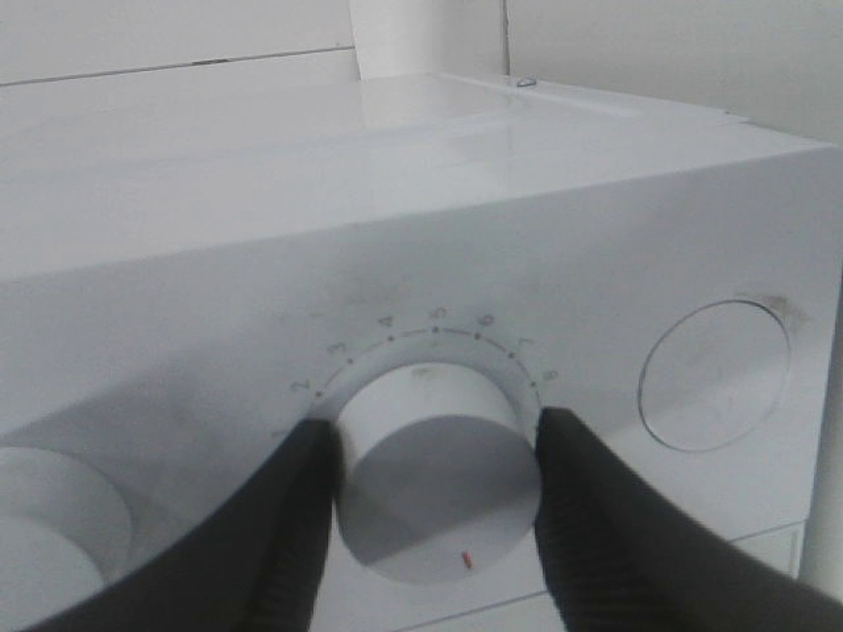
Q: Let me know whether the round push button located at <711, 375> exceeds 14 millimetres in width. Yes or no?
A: yes
